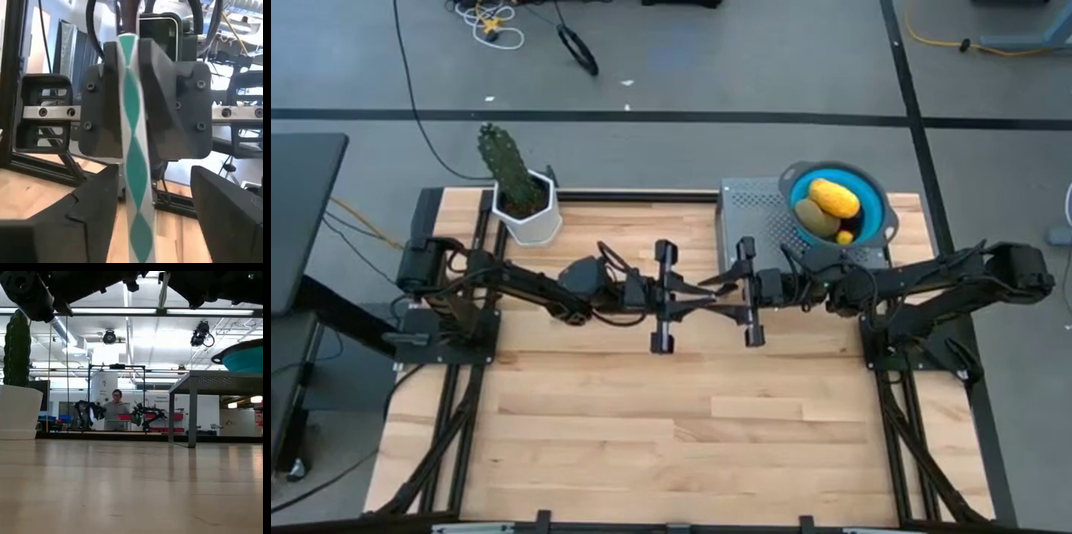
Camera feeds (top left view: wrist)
**Question:** On which side, left or right, of the fingers is the teal-and-white patterned handle located at (134,169)?
**Answer:** The teal-and-white patterned handle located at (134,169)? left.

**Question:** What distance is the teal-and-white patterned handle located at (134,169) from the camera at (cm)?
**Answer:** Approximately 9.4 cm.

